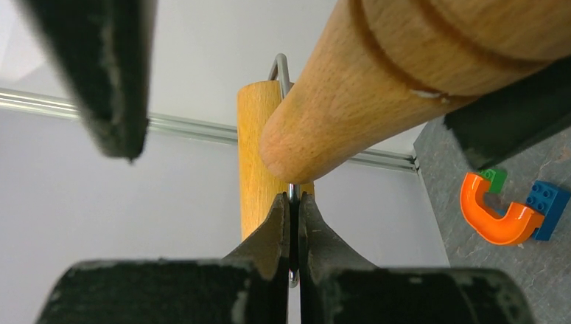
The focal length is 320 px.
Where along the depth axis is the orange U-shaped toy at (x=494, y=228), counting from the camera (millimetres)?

It's 396 mm away.

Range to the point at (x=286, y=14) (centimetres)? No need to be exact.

53 cm or so.

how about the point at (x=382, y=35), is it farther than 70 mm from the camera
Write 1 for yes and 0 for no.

0

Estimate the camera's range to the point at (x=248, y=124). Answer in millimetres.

170 mm from the camera.

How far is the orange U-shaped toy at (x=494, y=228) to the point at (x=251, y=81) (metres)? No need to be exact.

Roughly 0.48 m in a straight line.

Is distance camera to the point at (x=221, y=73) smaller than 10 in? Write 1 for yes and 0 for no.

0

